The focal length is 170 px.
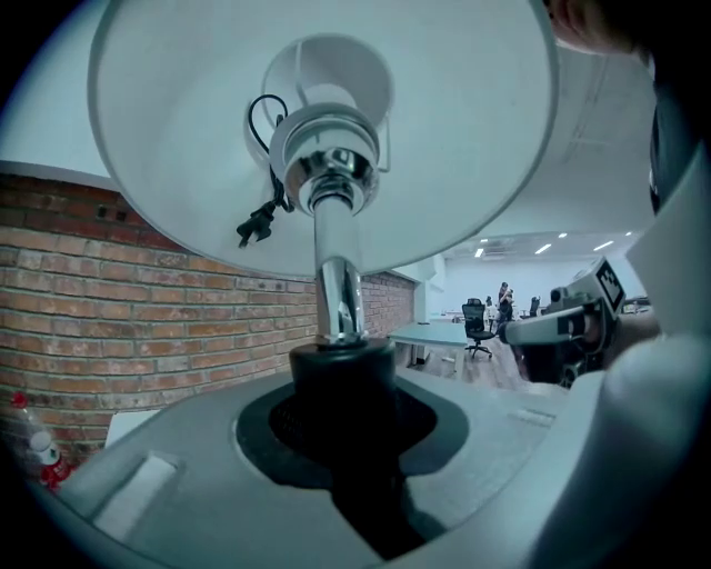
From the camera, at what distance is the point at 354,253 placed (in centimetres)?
7.9

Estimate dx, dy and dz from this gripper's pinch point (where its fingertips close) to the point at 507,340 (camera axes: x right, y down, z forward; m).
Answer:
(0.160, 0.011, 0.033)

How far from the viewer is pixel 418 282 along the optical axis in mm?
2874

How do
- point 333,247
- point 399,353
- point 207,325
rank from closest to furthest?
point 333,247
point 207,325
point 399,353

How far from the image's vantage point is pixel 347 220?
0.271 ft

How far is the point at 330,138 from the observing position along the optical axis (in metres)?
0.076

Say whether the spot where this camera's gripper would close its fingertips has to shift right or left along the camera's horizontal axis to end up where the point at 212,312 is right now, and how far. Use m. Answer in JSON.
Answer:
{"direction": "left", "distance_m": 0.530}

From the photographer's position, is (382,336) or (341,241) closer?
(341,241)

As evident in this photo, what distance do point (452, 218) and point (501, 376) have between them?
10.094 ft

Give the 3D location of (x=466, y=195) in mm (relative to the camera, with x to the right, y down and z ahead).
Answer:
(89, -71, 112)

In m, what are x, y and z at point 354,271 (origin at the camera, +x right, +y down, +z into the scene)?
(0.000, -0.005, 0.077)

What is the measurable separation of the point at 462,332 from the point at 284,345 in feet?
6.097

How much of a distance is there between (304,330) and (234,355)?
0.377 meters

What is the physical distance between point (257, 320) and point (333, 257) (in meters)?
0.729

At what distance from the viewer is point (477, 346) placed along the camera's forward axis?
9.332 feet

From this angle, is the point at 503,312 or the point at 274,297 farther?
the point at 503,312

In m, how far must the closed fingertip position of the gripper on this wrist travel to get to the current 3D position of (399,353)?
2.378

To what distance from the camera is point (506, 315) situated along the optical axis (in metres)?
3.771

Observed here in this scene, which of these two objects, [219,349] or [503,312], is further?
[503,312]

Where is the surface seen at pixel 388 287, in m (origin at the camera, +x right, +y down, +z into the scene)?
(0.370, 0.051, 1.858)

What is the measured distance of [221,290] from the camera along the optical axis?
21.04 inches

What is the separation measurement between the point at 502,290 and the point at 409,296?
146.06 inches

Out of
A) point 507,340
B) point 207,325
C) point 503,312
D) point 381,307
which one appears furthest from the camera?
point 503,312

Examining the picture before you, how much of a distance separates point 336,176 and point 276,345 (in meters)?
0.809

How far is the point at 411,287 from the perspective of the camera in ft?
9.013

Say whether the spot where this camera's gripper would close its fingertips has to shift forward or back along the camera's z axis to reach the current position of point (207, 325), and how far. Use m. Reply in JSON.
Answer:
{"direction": "forward", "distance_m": 0.370}

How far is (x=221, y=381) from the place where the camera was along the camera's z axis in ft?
1.604
